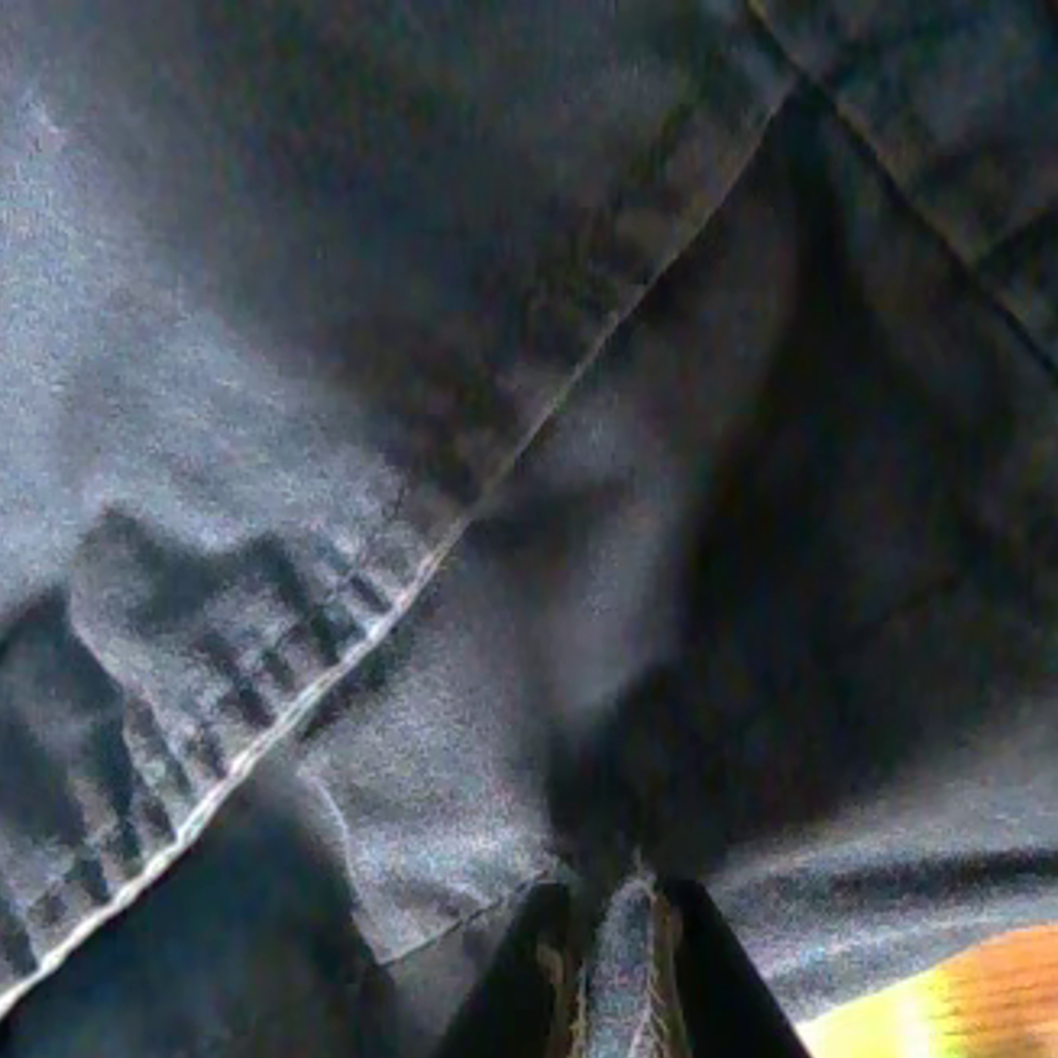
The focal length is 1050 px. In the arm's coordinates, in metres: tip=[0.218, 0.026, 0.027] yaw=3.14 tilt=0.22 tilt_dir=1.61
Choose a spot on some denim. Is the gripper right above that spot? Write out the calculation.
Denim: pixel (231, 422)
Where the gripper would land: (606, 685)
Gap right in the picture: about -0.042 m
Gap up in the picture: about 0.028 m
Picture right, in the arm's axes = (cos(yaw), sin(yaw)) = (cos(3.14), sin(3.14)) = (-1.000, 0.002)
Picture up, in the arm's axes = (-sin(yaw), cos(yaw)) = (-0.002, -1.000)
Move = gap right * picture right + gap up * picture up = -0.042 * (-1.000, 0.002) + 0.028 * (-0.002, -1.000) = (0.042, -0.028) m
Target = tip + move = (0.218, 0.026) + (0.042, -0.028) = (0.260, -0.002) m
Distance to move = sqrt(0.042^2 + (-0.028)^2) = 0.050 m
Lined up (within 0.02 m)? 0.050 >= 0.02, so no
